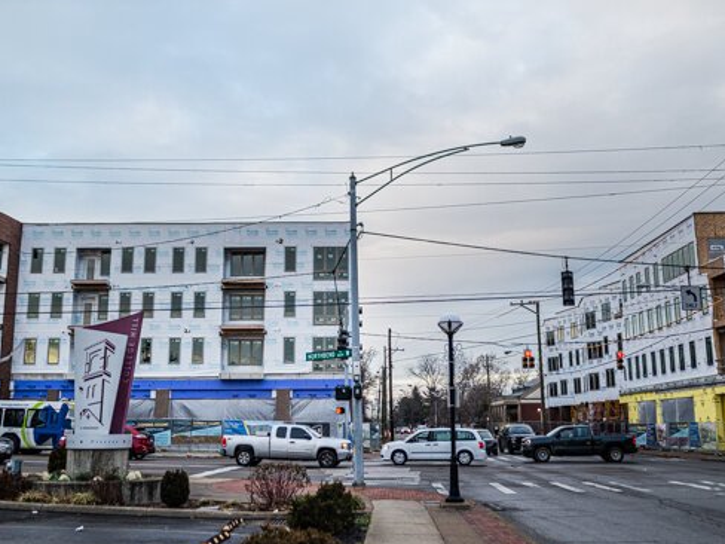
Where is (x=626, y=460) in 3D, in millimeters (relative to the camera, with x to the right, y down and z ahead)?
(14083, 10051, 37773)

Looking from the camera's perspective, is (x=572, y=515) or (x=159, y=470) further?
(x=159, y=470)

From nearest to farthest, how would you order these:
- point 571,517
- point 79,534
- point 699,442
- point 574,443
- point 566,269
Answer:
point 79,534 < point 571,517 < point 566,269 < point 574,443 < point 699,442

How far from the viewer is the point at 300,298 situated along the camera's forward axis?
5059 cm

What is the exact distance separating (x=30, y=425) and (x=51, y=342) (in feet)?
46.2

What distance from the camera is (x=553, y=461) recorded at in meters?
36.9

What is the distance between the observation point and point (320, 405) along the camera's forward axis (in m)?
49.3

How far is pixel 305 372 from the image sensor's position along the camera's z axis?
4978cm

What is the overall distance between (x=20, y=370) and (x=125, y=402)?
38989mm

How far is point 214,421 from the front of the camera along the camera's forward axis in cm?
4344

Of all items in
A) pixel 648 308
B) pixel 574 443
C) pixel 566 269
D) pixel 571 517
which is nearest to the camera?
pixel 571 517

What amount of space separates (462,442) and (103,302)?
29901 mm

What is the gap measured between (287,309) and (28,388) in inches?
754

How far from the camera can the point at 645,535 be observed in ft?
39.8

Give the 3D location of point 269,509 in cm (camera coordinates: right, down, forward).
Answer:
(-187, 477, 1424)

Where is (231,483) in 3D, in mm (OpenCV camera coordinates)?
(-3985, 6423, 21484)

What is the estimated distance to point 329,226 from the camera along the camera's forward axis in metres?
51.4

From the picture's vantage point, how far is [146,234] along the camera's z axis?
51.9 metres

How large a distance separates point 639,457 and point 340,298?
853 inches

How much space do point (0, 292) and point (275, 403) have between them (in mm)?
21259

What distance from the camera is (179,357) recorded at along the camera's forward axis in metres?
50.5

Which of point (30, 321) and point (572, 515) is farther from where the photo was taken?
point (30, 321)

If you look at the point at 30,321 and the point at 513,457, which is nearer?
the point at 513,457
